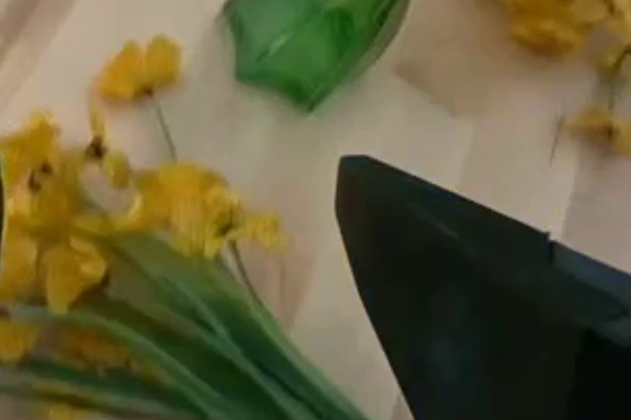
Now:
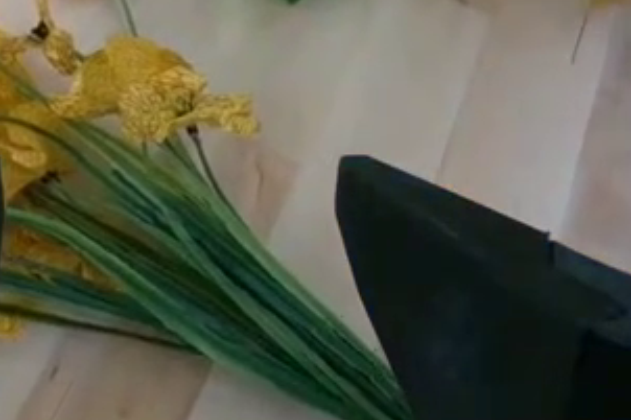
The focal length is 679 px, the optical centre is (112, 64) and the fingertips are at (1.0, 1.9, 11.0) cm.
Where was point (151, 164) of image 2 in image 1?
[193, 267]
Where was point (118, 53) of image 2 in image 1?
[168, 175]
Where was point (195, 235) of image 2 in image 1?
[230, 330]
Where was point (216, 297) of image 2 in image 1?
[248, 386]
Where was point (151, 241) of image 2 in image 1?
[194, 338]
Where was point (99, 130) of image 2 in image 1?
[149, 238]
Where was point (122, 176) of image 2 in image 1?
[168, 280]
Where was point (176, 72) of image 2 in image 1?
[217, 190]
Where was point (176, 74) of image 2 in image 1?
[217, 192]
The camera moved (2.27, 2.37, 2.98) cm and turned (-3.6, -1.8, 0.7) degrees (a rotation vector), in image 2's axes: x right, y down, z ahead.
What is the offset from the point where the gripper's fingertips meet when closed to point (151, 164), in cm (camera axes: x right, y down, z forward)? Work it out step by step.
In image 1: (193, 267)
Lens distortion: small
Corrected for the turn = (193, 267) rotated by (3.6, 1.8, -0.7) degrees = (215, 221)
Disparity in x = 215 - 151 = 64 px
Pixels from centre = 215 - 112 = 103 px
Depth = (focal length · move right - pixels from centre · move ahead) / disparity = (679 · 2.27 - 103 · 2.98) / 64 = (1541.33 - 306.94) / 64 = 1234.39 / 64 = 19.3 cm
Right of the camera = (x - centre x) · depth / focal length = (151 - 112) · 19.3 / 679 = 1.1 cm
Down from the camera = (y - centre y) · depth / focal length = (164 - 64) · 19.3 / 679 = 2.8 cm
From the fingertips = (right, down, depth) - fingertips = (1.1, 2.8, 19.3) - (1.0, 1.9, 11.0) = (0.1, 0.9, 8.3) cm
Is that point where the fingertips would close? no
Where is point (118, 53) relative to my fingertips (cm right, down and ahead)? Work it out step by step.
In image 1: (168, 175)
Lens distortion: small
Corrected for the turn = (168, 175) rotated by (3.6, 1.8, -0.7) degrees = (190, 131)
Disparity in y = 131 - 53 = 78 px
Pixels from centre = 131 - 64 = 67 px
Depth = (focal length · move down - pixels from centre · move ahead) / disparity = (679 · 2.37 - 67 · 2.98) / 78 = (1609.23 - 199.66) / 78 = 1409.57 / 78 = 18.1 cm
Right of the camera = (x - centre x) · depth / focal length = (118 - 112) · 18.1 / 679 = 0.2 cm
Down from the camera = (y - centre y) · depth / focal length = (53 - 64) · 18.1 / 679 = -0.3 cm
From the fingertips = (right, down, depth) - fingertips = (0.2, -0.3, 18.1) - (1.0, 1.9, 11.0) = (-0.8, -2.2, 7.1) cm
Is that point where the fingertips would close? no
